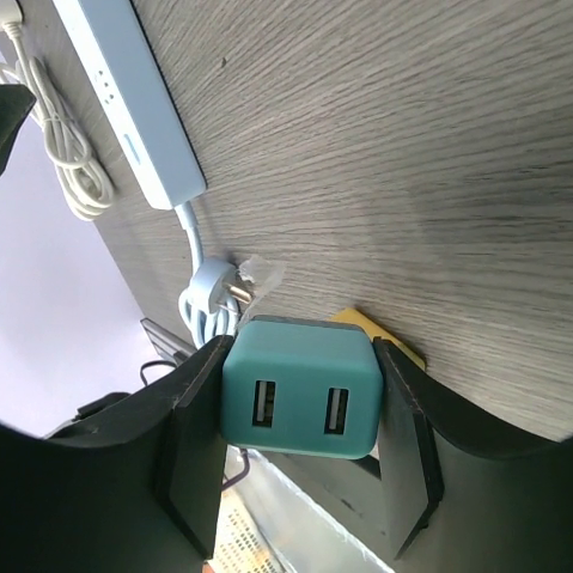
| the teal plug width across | 3.8 cm |
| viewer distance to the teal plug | 11.2 cm |
